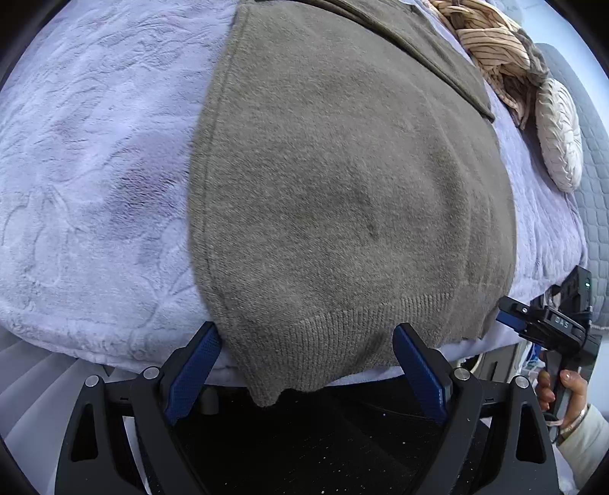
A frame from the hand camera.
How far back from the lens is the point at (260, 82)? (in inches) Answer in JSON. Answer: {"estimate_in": 4.8}
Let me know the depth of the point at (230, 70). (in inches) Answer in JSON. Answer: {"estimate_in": 4.5}
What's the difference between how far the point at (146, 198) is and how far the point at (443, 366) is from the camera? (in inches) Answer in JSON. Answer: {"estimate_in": 1.3}
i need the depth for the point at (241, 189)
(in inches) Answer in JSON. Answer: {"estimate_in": 4.5}
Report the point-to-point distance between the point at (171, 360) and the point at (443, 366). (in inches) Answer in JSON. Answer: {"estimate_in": 4.1}
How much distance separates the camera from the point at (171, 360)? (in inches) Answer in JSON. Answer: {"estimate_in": 2.9}
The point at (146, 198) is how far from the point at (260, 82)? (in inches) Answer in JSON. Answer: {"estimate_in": 4.0}
